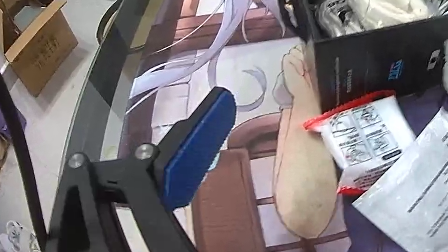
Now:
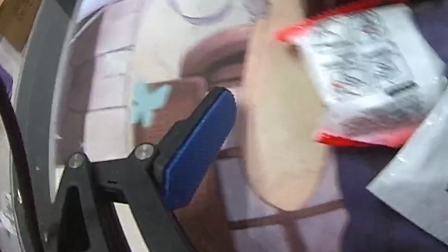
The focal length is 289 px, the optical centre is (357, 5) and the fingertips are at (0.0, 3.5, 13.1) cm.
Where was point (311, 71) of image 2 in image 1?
[331, 149]
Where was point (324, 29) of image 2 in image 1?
[337, 120]
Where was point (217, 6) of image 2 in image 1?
[252, 97]
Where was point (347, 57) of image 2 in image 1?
[354, 137]
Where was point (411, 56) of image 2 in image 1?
[397, 133]
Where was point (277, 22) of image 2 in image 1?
[299, 111]
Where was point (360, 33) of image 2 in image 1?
[361, 121]
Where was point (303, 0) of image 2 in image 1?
[317, 96]
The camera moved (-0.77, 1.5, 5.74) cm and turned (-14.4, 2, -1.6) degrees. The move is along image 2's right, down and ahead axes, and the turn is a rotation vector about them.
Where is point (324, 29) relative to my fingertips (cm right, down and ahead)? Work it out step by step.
In image 1: (337, 120)
Lens distortion: too large to triangulate
Depth ≈ 11.8 cm
Right of the camera = (x - centre x) × depth / focal length = (324 - 357) × 11.8 / 289 = -1.3 cm
Down from the camera = (y - centre y) × depth / focal length = (29 - 5) × 11.8 / 289 = 1.0 cm
From the fingertips = (right, down, depth) - fingertips = (-1.3, 1.0, 11.8) - (0.0, 3.5, 13.1) = (-1.3, -2.5, -1.3) cm
Between the fingers? no
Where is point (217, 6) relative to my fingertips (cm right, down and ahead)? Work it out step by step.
In image 1: (252, 97)
Lens distortion: large, but it has little effect on this depth
Corrected for the turn = (252, 97) rotated by (14.4, -2, 1.6) degrees = (244, 19)
Shift in x = 244 - 217 = 27 px
Pixels from centre = 244 - 357 = -113 px
Depth = (focal length × move right - pixels from centre × move ahead) / shift = (289 × (-0.77) - (-113) × 5.74) / 27 = (-222.53 - (-648.62)) / 27 = 426.09 / 27 = 15.8 cm
Right of the camera ≈ -8.4 cm
Down from the camera ≈ 0.1 cm
From the fingertips = (right, down, depth) - fingertips = (-8.4, 0.1, 15.8) - (0.0, 3.5, 13.1) = (-8.4, -3.4, 2.7) cm
Between the fingers? no
